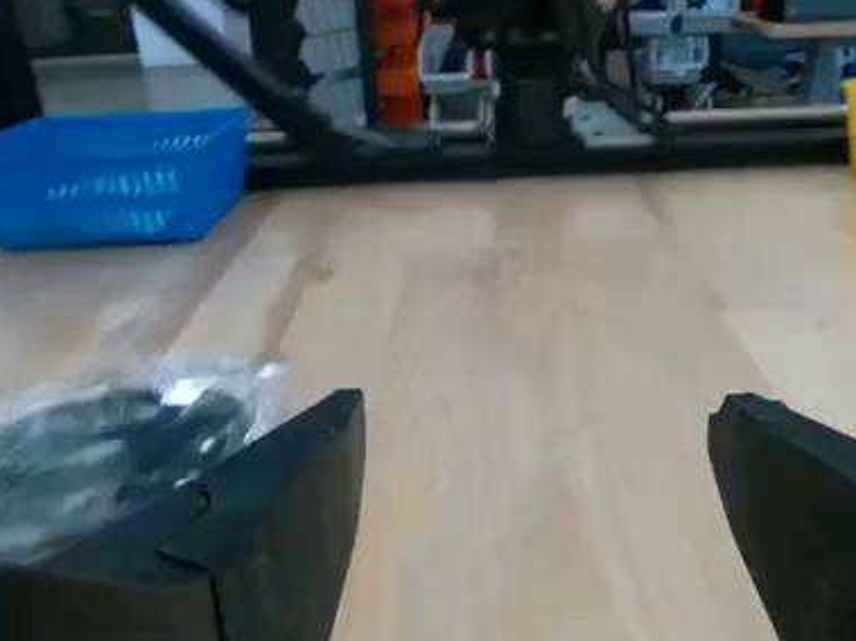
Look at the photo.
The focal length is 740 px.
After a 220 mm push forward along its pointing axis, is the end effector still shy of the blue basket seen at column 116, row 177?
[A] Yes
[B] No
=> [A] Yes
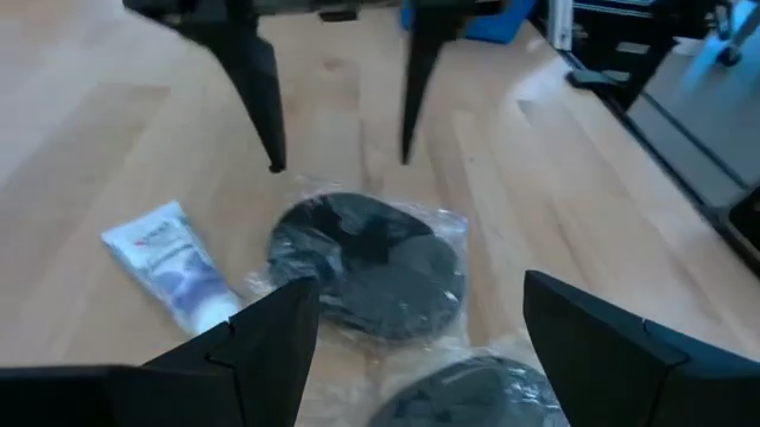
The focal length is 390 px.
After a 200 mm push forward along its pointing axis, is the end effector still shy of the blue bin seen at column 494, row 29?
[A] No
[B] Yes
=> [B] Yes
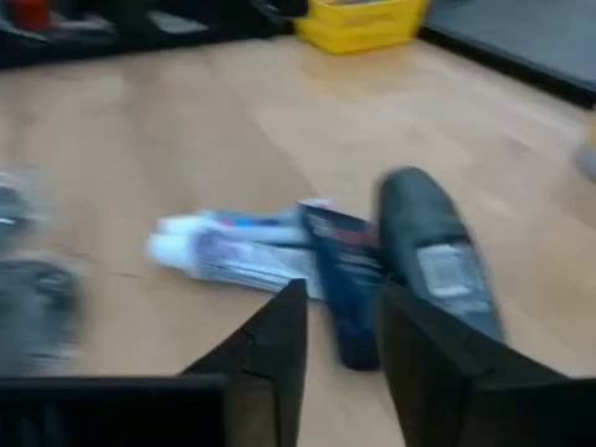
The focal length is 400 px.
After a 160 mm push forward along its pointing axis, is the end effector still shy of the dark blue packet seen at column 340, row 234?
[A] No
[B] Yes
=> [A] No
